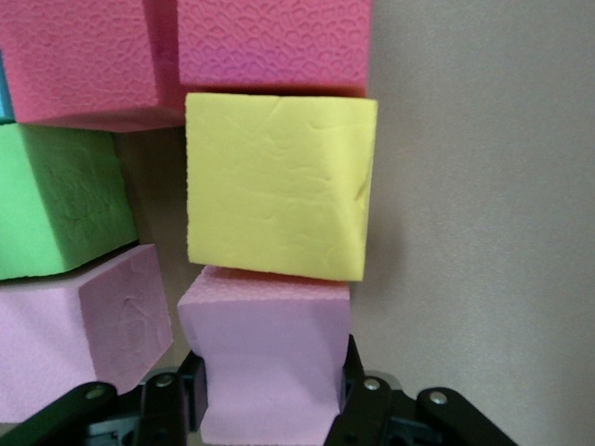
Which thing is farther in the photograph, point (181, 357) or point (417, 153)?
point (181, 357)

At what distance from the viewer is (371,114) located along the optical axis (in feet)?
0.35

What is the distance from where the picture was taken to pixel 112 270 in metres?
0.16

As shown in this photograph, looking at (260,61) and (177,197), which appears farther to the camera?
(177,197)

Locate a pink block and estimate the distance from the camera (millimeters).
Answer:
(269,354), 126 millimeters

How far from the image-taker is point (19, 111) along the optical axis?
13.0 centimetres

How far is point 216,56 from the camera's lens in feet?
0.37

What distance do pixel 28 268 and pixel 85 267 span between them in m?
0.02

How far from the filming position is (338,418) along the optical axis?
0.301 ft

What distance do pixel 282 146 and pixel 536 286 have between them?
0.438ft

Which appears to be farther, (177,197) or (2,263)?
(177,197)

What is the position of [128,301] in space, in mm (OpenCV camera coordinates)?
(-81, 35, 170)

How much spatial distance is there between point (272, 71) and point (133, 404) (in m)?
0.11

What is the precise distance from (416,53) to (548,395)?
0.17 metres

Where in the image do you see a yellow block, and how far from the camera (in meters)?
[278,186], 0.116 meters

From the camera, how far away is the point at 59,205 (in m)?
0.14

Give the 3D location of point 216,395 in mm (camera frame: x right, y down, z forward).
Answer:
(-31, 63, 134)

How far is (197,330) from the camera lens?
0.411ft

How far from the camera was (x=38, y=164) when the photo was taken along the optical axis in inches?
5.36

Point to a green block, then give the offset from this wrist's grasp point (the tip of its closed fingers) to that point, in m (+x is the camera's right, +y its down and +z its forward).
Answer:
(55, 199), offset (-0.087, -0.073, -0.022)
